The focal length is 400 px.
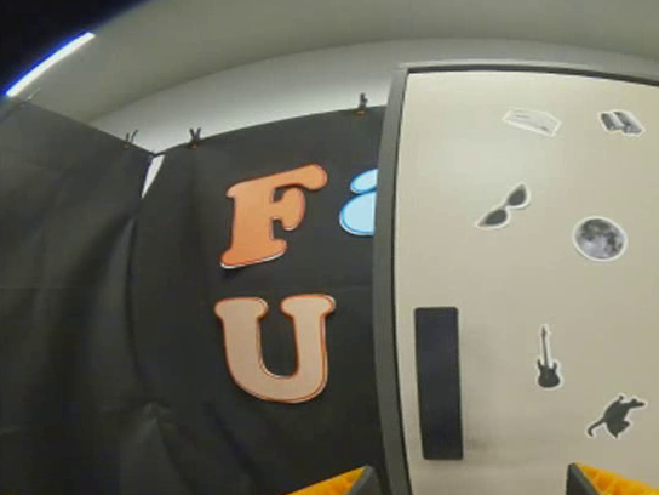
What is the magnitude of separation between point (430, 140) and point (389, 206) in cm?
8.5

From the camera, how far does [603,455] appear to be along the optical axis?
0.207 metres

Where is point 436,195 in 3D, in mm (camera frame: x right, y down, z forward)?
(87, -51, 316)

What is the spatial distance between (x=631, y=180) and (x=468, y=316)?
0.206 meters

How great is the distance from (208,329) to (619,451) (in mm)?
886

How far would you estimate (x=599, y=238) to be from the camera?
10.07 inches

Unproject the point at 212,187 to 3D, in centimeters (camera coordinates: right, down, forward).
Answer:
(-32.6, -19.1, 101.3)

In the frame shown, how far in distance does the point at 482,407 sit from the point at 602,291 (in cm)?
14.4

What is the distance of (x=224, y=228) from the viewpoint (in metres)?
0.963

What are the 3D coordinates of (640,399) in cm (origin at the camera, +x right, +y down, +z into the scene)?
(24.1, 13.2, 20.8)

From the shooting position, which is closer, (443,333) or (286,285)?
(443,333)

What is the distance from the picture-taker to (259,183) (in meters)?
0.972

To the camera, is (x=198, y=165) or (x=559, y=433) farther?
(x=198, y=165)

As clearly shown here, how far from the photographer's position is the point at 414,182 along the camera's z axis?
32.7 centimetres

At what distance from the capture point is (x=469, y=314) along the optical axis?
0.903 ft

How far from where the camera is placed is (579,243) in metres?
0.260

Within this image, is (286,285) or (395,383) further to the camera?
(286,285)

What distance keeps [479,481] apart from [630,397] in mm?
152

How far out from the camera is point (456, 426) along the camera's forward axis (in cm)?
24.2

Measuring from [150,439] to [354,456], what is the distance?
0.544 meters

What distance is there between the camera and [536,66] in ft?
1.158
